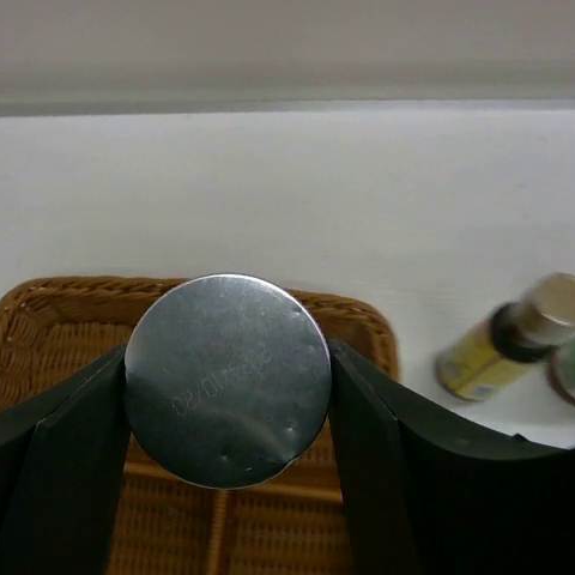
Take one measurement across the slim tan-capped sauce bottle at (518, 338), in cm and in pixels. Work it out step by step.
True size: about 3.5 cm
Endpoints: (496, 309), (537, 362)
Size in pixels = sqrt((537 - 496)^2 + (362 - 309)^2) = 67 px
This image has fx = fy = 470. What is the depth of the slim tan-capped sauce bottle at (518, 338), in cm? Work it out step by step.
Distance from the camera = focal length * true size / size in pixels = 470 * 3.5 / 67 = 24.6 cm
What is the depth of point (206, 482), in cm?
12.2
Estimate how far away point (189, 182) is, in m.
0.45
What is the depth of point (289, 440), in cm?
12.3
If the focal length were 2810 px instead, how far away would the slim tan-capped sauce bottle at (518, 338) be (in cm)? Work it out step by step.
Distance from the camera = focal length * true size / size in pixels = 2810 * 3.5 / 67 = 146.8 cm
